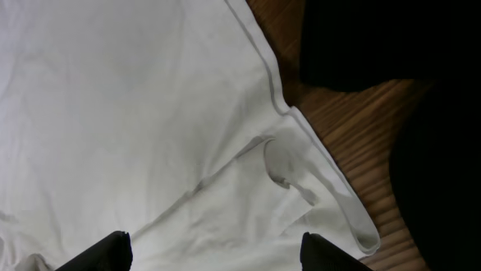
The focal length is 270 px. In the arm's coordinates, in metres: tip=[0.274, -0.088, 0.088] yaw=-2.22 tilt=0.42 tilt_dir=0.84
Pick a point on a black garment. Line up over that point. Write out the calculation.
Black garment: pixel (434, 157)
Going straight down, the gripper lands at: (277, 147)
Error right in the image: about 0.082 m
Error up in the image: about 0.012 m, ignoring height (the point only appears below the landing spot because of the viewpoint)
Image right, in the arm's axes = (cos(yaw), sin(yaw)) = (cos(-2.22), sin(-2.22)) = (-0.605, -0.797)
Image up, in the arm's axes = (-sin(yaw), cos(yaw)) = (0.797, -0.605)
Move = error right * image right + error up * image up = 0.082 * (-0.605, -0.797) + 0.012 * (0.797, -0.605) = (-0.040, -0.073) m
Goal = tip + move = (0.274, -0.088) + (-0.040, -0.073) = (0.234, -0.161) m
Length of the move = sqrt((-0.040)^2 + (-0.073)^2) = 0.083 m
Already lined up (within 0.02 m)? 0.083 >= 0.02, so no
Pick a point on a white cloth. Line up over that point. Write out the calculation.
White cloth: pixel (125, 95)
Going straight down, the gripper lands at: (277, 147)
Error right in the image: about -0.128 m
Error up in the image: about 0.023 m
Image right, in the arm's axes = (cos(yaw), sin(yaw)) = (cos(-2.22), sin(-2.22)) = (-0.605, -0.797)
Image up, in the arm's axes = (-sin(yaw), cos(yaw)) = (0.797, -0.605)
Move = error right * image right + error up * image up = -0.128 * (-0.605, -0.797) + 0.023 * (0.797, -0.605) = (0.096, 0.088) m
Goal = tip + move = (0.274, -0.088) + (0.096, 0.088) = (0.370, 0.000) m
Length of the move = sqrt(0.096^2 + 0.088^2) = 0.130 m
Already lined up (within 0.02 m)? 0.130 >= 0.02, so no
